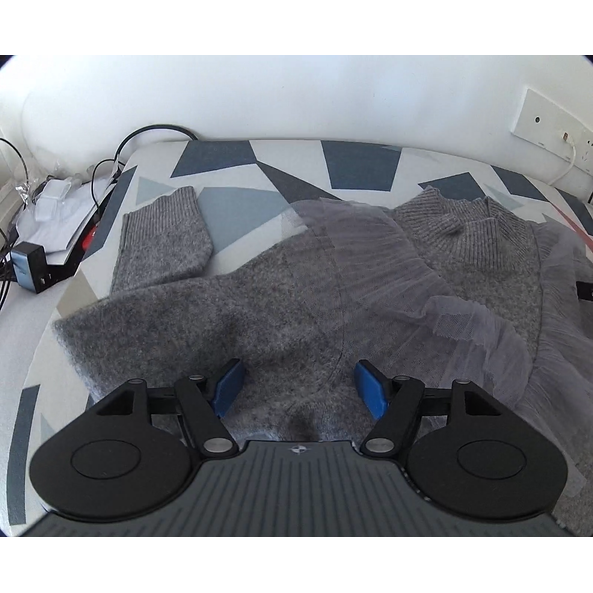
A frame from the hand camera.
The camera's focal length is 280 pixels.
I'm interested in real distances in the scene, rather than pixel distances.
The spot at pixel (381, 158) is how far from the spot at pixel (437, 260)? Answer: It comes to 165 mm.
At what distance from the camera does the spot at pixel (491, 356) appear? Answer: Somewhere near 147 mm.
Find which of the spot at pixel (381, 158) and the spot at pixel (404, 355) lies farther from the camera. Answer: The spot at pixel (381, 158) is deeper.
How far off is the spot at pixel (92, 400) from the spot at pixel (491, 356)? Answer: I get 279 mm.
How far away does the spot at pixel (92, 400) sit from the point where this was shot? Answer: I'd estimate 151 mm.
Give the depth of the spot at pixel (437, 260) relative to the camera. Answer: Maybe 195 mm.
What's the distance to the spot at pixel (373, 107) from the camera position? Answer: 275 mm.
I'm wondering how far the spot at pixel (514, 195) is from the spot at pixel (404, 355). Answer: They're about 311 mm apart.
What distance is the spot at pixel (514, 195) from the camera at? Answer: It's about 268 mm away.
